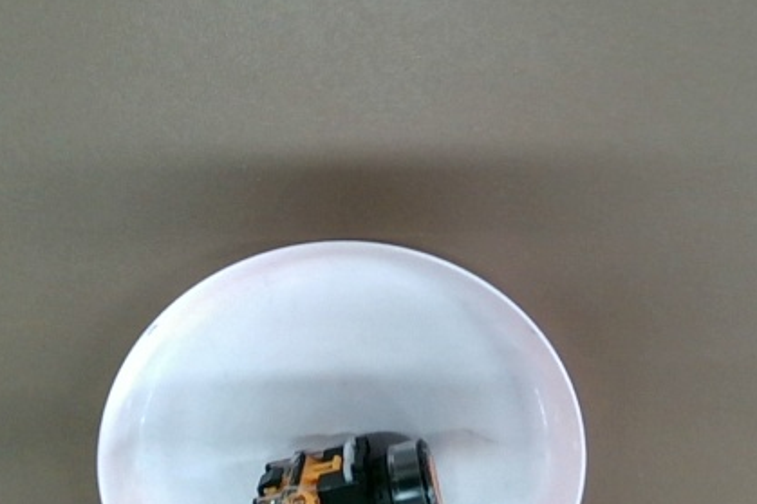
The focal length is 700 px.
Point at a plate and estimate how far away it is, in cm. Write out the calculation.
Location: (309, 345)
Edges: (98, 459), (584, 459)
Size in pixels = 584 - 98 = 486 px
Actual size ~ 18.7 cm
Distance = focal length * actual size / size in pixels = 700 * 18.7 / 486 = 26.9 cm
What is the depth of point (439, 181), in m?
0.26
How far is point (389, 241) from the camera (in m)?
0.26
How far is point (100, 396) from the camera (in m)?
0.27
